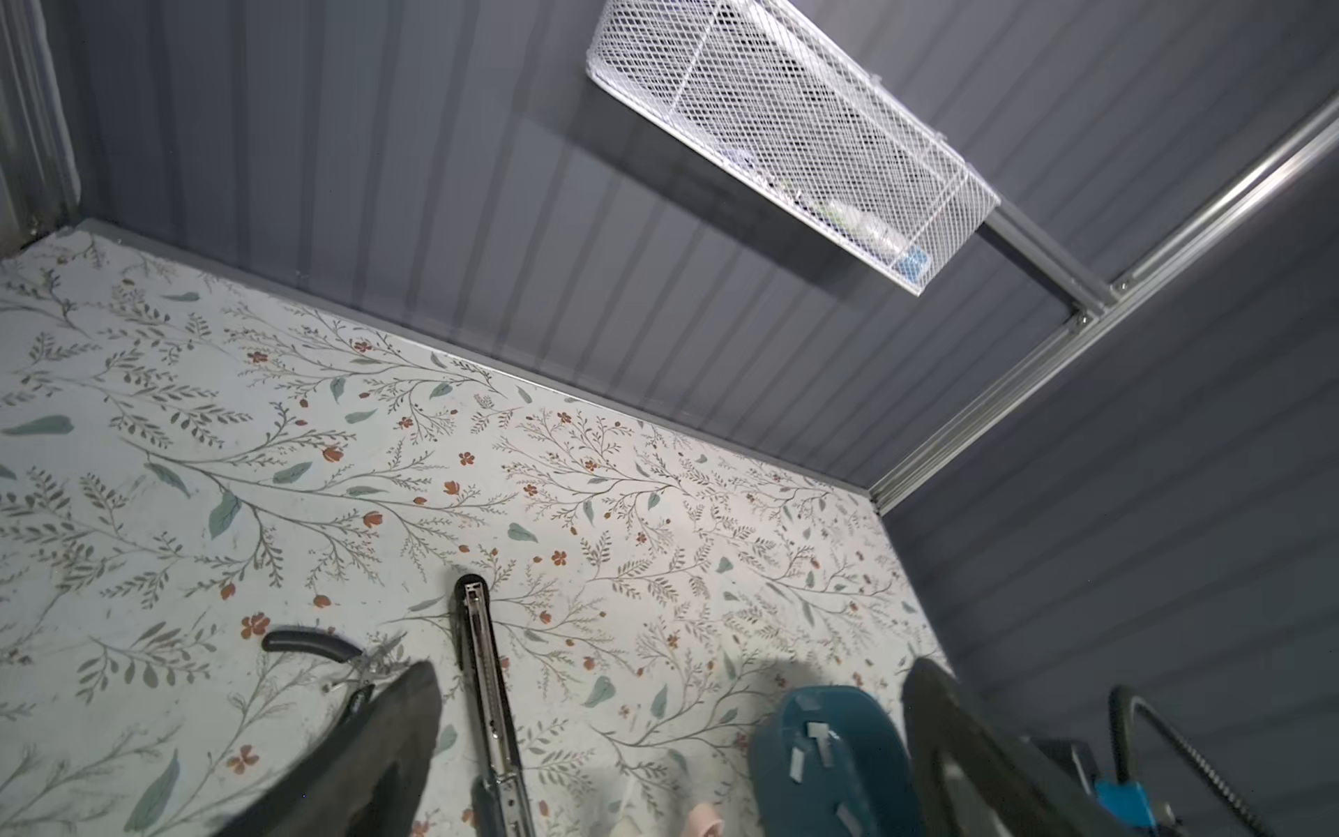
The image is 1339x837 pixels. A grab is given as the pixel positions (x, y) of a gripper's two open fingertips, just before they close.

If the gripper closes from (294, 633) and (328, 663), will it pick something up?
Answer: No

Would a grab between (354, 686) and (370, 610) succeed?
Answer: No

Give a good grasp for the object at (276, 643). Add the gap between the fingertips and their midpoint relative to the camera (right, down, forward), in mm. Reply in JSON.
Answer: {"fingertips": [[303, 674], [326, 624]], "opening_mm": 33, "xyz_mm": [-254, 154, 336]}

